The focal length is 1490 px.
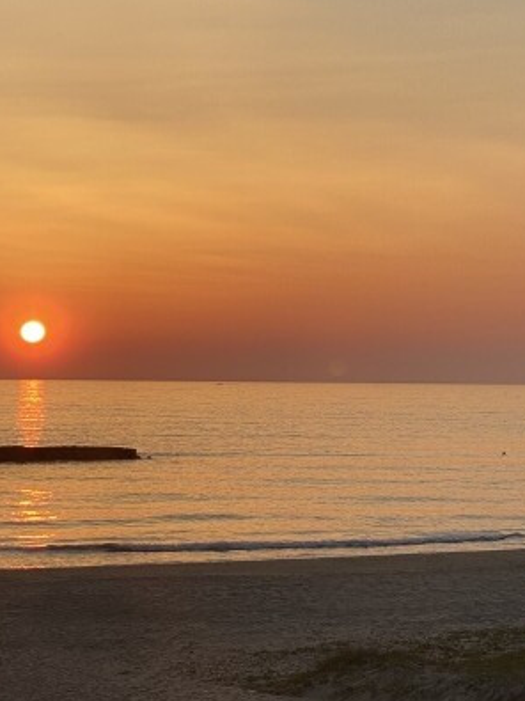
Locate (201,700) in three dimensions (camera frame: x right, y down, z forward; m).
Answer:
(-1.17, 6.69, 28.44)

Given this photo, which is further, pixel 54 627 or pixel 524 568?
pixel 524 568

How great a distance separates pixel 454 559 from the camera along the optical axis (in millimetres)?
62341

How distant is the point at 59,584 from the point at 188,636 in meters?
12.9

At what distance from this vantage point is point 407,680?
93.3ft

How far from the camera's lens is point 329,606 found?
43964mm

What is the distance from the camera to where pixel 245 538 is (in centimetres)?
7777

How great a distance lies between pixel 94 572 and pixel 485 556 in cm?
1853

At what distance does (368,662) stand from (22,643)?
1002cm

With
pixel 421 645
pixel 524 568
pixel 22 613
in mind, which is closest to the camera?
pixel 421 645

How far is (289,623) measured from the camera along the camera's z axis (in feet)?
132

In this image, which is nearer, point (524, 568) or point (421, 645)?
point (421, 645)

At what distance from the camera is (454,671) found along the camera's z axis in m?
28.7

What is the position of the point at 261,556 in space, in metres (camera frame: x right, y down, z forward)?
(-0.05, 9.52, 68.92)

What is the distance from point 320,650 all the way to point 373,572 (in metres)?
21.1

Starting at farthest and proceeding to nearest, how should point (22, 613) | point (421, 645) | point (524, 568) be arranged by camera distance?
1. point (524, 568)
2. point (22, 613)
3. point (421, 645)

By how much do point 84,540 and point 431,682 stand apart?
4772cm

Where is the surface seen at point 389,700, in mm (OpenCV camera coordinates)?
(2355, 6503, 27803)

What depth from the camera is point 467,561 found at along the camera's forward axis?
60884 mm

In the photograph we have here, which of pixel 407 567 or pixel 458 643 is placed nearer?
pixel 458 643

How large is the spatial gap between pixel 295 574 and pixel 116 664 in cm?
2155

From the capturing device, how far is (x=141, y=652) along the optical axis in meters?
34.7
